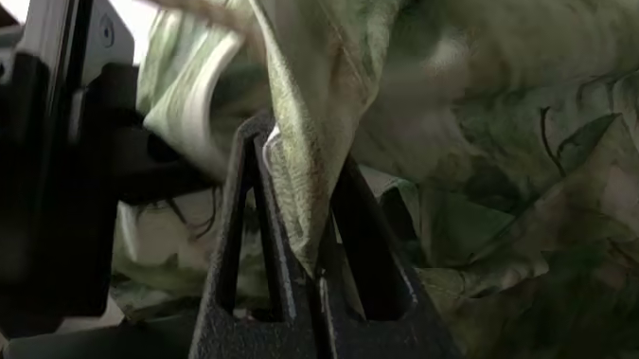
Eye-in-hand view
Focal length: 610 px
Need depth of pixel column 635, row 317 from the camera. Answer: about 35.8 centimeters
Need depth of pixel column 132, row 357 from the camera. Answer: about 33.1 centimeters
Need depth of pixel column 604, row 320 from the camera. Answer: about 36.3 centimeters
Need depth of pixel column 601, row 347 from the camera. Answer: about 37.0 centimeters
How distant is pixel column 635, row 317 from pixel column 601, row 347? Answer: about 2.6 centimeters
